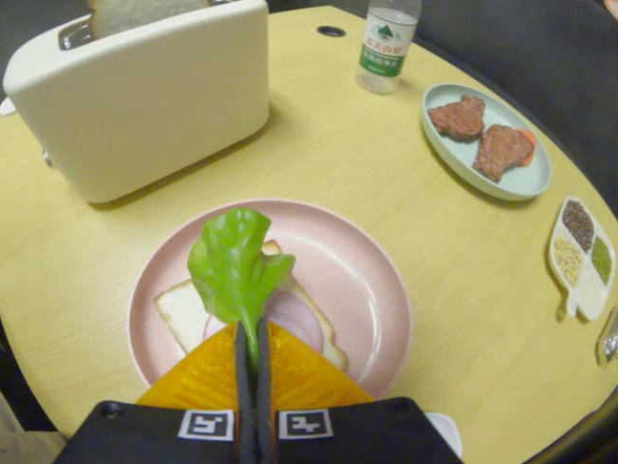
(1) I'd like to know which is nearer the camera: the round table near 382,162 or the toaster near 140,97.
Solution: the toaster
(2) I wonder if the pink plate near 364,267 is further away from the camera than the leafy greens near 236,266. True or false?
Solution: true
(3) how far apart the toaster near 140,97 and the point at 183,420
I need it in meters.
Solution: 0.222 meters
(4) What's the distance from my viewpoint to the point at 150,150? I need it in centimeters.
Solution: 23.0 centimeters
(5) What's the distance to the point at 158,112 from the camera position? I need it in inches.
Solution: 8.0 inches
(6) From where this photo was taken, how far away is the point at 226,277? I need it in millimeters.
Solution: 150 millimeters
